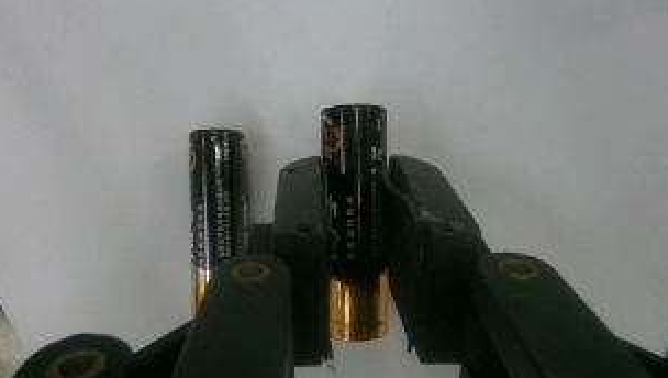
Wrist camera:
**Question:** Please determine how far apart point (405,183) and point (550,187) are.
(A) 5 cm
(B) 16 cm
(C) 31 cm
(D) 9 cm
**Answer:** (A) 5 cm

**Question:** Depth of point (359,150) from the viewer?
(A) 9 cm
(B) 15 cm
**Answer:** (A) 9 cm

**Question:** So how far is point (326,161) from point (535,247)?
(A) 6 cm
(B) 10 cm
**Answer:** (A) 6 cm

